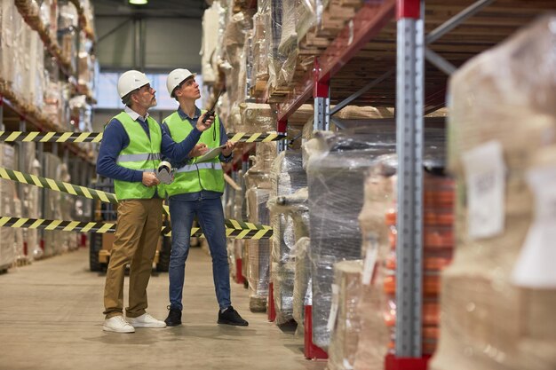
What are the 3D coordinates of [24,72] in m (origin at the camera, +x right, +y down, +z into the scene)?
(-3.96, -1.76, 13.49)

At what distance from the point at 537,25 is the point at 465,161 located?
43 cm

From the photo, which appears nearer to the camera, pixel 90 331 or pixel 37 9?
pixel 90 331

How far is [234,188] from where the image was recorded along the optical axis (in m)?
12.5

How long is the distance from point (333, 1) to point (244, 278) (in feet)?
21.5

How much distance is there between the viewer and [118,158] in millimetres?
6445

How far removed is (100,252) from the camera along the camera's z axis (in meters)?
13.0

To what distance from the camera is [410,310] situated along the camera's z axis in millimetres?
3285

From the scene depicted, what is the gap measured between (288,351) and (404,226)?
254 cm

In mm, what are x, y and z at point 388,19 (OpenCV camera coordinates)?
(478, -715, 3738)

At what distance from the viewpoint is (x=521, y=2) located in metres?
3.92

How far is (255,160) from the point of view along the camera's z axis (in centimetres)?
882

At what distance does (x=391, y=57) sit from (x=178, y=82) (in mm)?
2263

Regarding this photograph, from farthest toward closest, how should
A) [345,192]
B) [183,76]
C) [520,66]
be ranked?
[183,76], [345,192], [520,66]

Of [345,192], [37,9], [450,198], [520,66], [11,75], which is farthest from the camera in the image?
[37,9]

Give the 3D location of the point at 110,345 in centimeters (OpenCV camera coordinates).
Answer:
(-113, 108, 581)

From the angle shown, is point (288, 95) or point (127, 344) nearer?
point (127, 344)

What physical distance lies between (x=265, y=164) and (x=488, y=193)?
6.19 meters

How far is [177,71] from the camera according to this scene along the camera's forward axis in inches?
275

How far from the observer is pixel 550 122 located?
1981mm

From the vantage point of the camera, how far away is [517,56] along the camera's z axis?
2.09 meters

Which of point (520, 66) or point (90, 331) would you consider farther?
point (90, 331)

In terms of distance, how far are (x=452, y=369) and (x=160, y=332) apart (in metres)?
4.33
